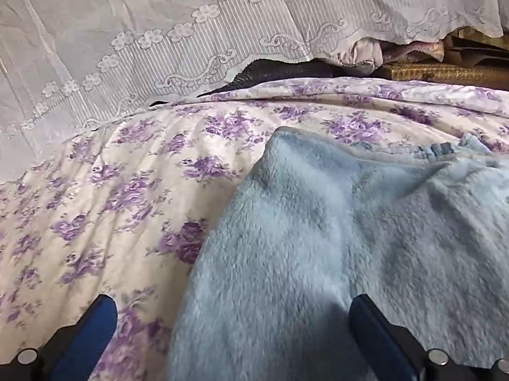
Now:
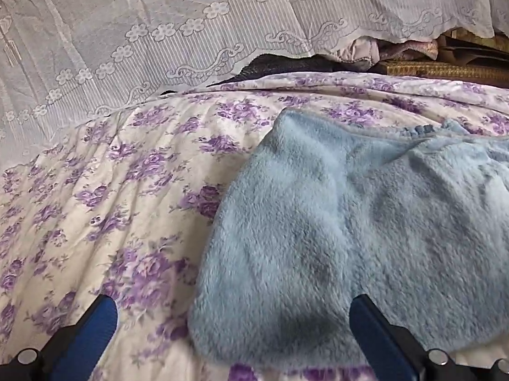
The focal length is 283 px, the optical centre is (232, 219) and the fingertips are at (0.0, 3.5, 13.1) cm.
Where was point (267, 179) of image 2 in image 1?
[254, 228]
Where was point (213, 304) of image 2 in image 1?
[187, 380]
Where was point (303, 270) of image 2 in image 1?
[293, 357]
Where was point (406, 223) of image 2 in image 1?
[425, 288]
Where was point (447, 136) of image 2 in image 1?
[469, 159]
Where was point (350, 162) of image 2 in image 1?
[357, 197]
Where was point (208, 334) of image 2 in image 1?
out of view
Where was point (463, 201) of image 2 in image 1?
[495, 258]
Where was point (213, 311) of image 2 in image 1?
out of view
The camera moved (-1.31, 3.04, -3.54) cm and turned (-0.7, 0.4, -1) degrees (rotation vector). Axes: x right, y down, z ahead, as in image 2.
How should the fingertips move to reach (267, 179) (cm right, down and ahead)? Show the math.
In image 1: (254, 228)
Lens distortion: small
Without the rotation = (254, 228) rotated by (0.7, -0.4, 1) degrees = (252, 225)
Parallax in y = 225 - 179 = 46 px
Pixels from centre = 225 - 219 = 6 px
Depth = (focal length × move down - pixels from centre × move ahead) / parallax = (283 × 3.04 - 6 × (-3.54)) / 46 = (860.32 - (-21.24)) / 46 = 881.56 / 46 = 19.2 cm
Right of the camera = (x - centre x) × depth / focal length = (267 - 232) × 19.2 / 283 = 2.4 cm
Down from the camera = (y - centre y) × depth / focal length = (179 - 219) × 19.2 / 283 = -2.7 cm
Offset = (right, down, depth) - fingertips = (2.4, -2.7, 19.2) - (0.0, 3.5, 13.1) = (2.4, -6.2, 6.1) cm
Between the fingers? no
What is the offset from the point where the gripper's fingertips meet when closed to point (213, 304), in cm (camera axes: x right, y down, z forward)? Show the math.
In image 1: (187, 380)
Lens distortion: too large to triangulate
Depth ≈ 14.3 cm
Right of the camera = (x - centre x) × depth / focal length = (213 - 232) × 14.3 / 283 = -1.0 cm
Down from the camera = (y - centre y) × depth / focal length = (304 - 219) × 14.3 / 283 = 4.3 cm
Offset = (right, down, depth) - fingertips = (-1.0, 4.3, 14.3) - (0.0, 3.5, 13.1) = (-1.0, 0.8, 1.2) cm
Between the fingers? maybe
